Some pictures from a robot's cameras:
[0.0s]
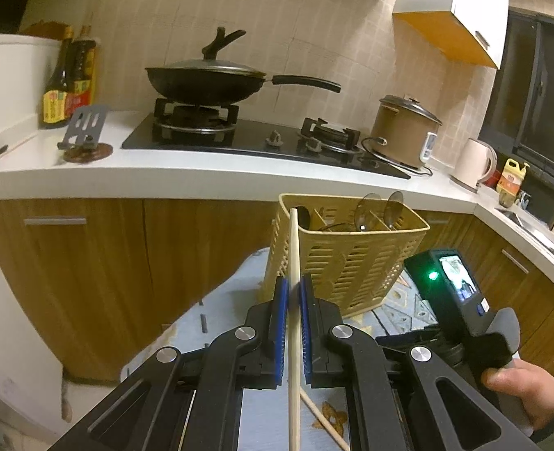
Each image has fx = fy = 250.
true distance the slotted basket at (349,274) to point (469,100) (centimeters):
141
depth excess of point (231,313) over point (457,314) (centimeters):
16
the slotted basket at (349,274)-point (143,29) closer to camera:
slotted basket at (349,274)
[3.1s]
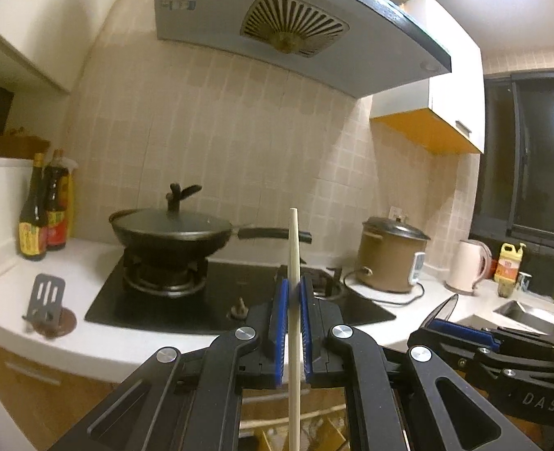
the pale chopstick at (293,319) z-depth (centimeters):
11
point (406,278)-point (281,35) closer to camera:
point (281,35)
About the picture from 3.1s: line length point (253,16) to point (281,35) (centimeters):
11
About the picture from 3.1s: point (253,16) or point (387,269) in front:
point (253,16)
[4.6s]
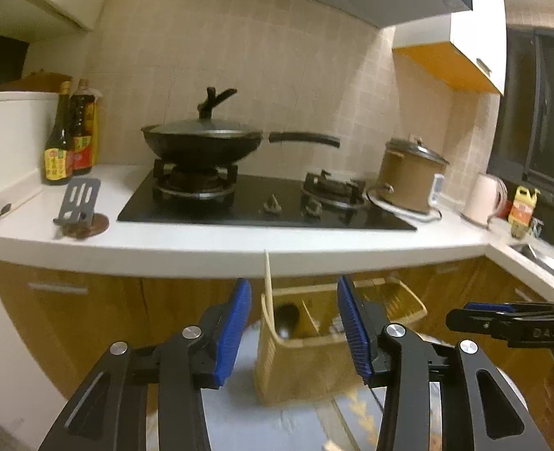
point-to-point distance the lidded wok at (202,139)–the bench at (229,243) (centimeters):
23
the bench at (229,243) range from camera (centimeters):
39
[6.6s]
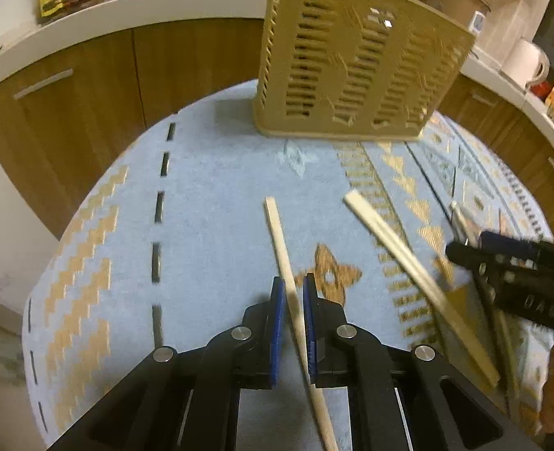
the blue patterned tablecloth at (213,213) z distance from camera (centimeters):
16
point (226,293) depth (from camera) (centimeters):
14
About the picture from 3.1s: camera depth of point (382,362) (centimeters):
6
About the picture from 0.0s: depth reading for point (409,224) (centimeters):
30
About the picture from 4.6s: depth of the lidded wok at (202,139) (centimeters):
47
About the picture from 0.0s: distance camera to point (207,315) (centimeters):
28
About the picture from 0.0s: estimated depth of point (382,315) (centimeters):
33
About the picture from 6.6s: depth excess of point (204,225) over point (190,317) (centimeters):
3
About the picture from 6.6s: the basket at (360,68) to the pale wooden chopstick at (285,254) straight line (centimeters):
15
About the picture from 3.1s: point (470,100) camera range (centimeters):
82
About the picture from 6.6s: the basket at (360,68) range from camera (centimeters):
16
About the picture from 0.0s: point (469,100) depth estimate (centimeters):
96
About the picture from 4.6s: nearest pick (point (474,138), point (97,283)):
point (97,283)
